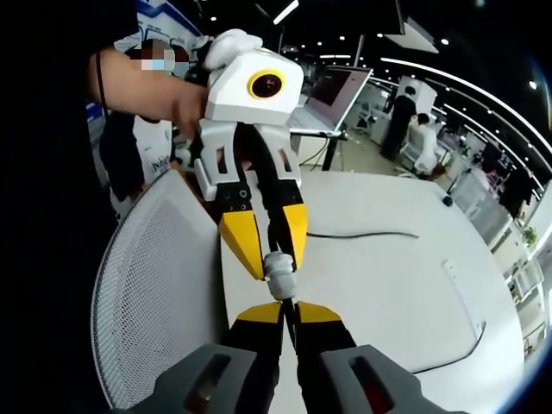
the surface at x=281, y=129 camera distance = 0.167 metres
the surface at x=185, y=154 observed depth = 0.835 metres
depth of the surface at x=369, y=202 = 0.524 metres
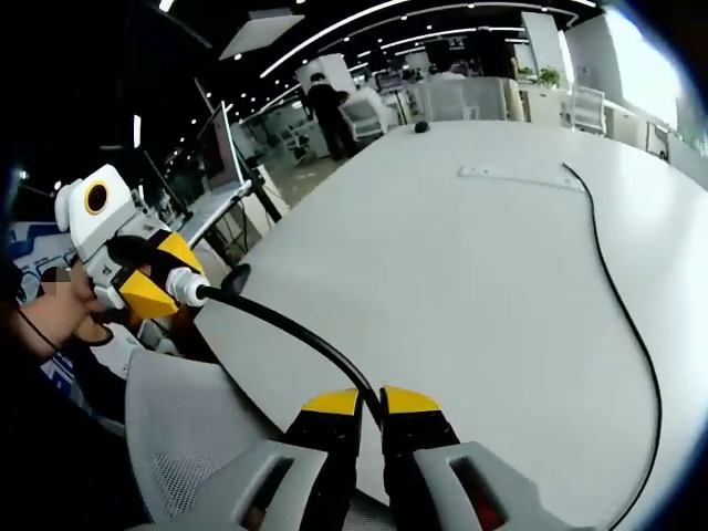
the surface at x=337, y=160 camera distance = 3.329 metres
the surface at x=418, y=152 observed depth = 0.654 metres
depth of the surface at x=299, y=457 = 0.047 metres
